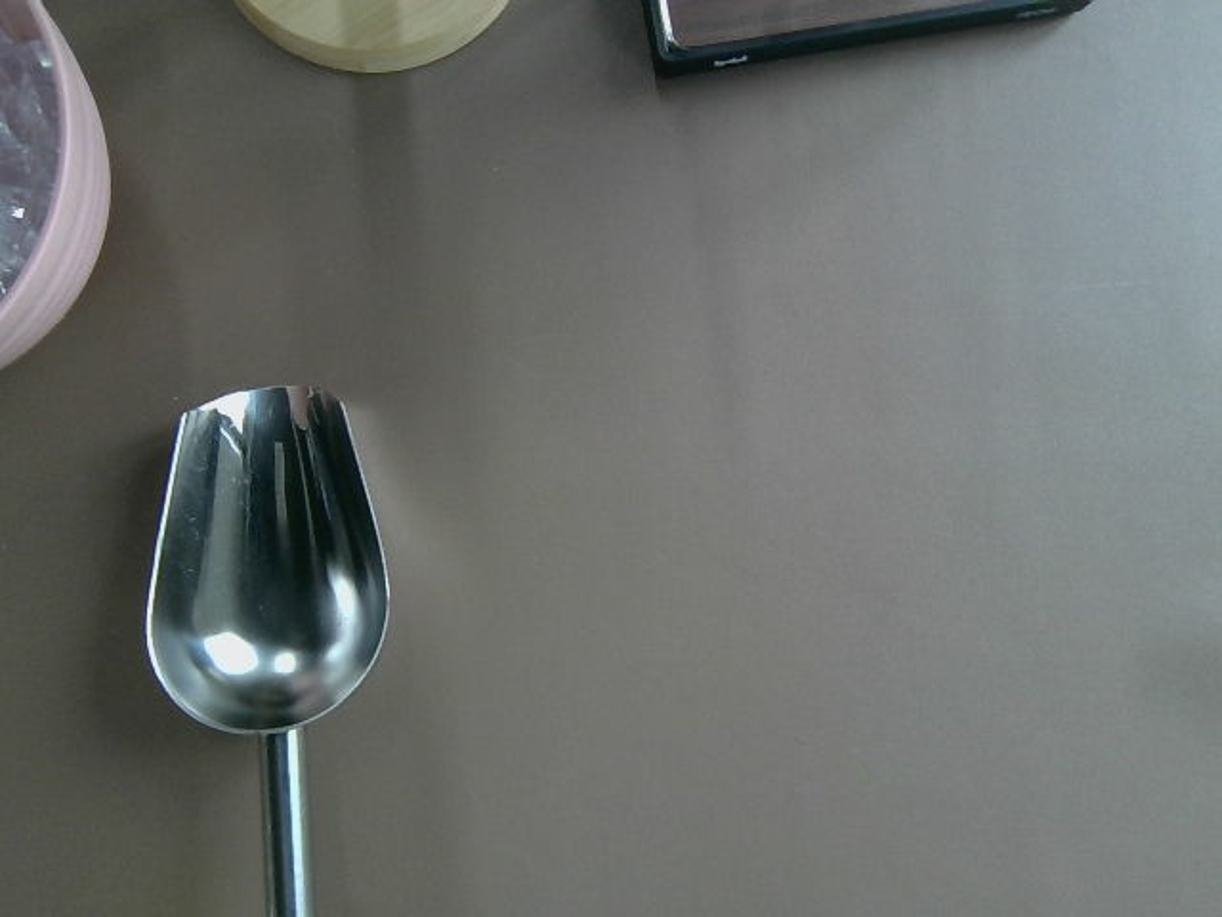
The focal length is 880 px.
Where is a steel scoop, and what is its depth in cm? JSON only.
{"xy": [268, 574], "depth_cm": 37.3}
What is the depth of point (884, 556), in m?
0.406
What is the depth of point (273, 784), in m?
0.353
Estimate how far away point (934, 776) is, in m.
0.404
